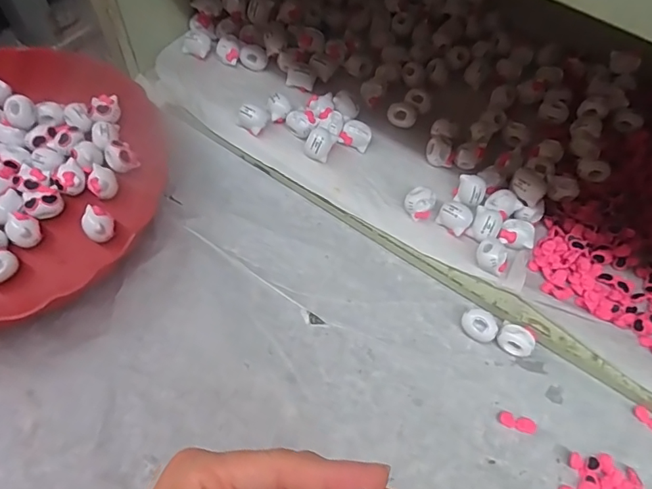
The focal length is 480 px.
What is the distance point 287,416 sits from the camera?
12.54 inches

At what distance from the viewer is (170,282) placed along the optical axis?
36.0 cm

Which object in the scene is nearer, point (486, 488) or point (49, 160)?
point (486, 488)

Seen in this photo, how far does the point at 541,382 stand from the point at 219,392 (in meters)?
0.223

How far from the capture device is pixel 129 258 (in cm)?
36.3

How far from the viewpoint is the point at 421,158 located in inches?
16.50

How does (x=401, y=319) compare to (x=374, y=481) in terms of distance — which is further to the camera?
(x=401, y=319)

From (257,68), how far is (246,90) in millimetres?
27

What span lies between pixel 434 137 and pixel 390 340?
0.179m

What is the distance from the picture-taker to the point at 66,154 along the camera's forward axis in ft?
1.309

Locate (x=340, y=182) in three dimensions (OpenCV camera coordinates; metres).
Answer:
(0.012, -0.051, 0.401)

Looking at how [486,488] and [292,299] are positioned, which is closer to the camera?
[486,488]

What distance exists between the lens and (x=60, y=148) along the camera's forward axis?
0.399 meters

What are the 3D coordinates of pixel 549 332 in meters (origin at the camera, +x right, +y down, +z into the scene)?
(0.163, 0.064, 0.352)

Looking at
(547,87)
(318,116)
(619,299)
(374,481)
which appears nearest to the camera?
(374,481)

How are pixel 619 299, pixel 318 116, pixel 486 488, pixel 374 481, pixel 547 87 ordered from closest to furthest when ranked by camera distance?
1. pixel 374 481
2. pixel 486 488
3. pixel 619 299
4. pixel 318 116
5. pixel 547 87

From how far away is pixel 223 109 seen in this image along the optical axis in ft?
1.394

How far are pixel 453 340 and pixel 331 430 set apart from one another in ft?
0.363

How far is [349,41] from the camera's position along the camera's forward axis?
1.526 feet

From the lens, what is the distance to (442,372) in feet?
1.113

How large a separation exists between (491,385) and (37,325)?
1.050 ft

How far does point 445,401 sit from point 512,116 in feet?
0.923

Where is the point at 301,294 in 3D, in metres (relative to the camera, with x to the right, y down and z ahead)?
(-0.019, 0.037, 0.365)
